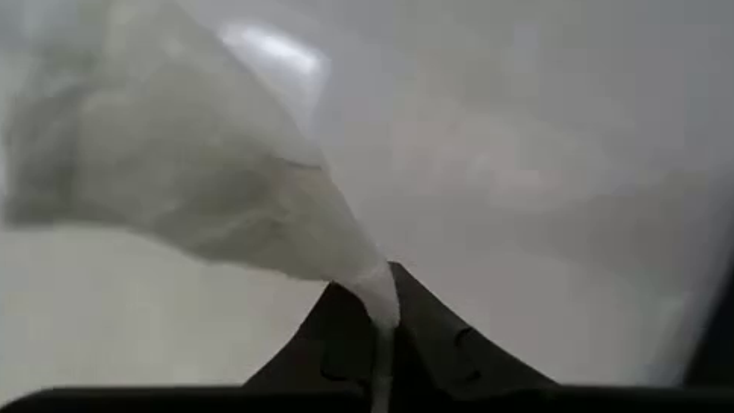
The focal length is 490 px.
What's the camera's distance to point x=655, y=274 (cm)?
29.5 cm.
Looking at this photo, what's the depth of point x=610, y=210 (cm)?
29.0 cm.
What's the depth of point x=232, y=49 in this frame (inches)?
9.9 in.
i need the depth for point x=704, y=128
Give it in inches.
11.9 in.
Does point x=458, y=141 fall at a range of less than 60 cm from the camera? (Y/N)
Y.
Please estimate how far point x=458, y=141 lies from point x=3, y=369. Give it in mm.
268 mm.
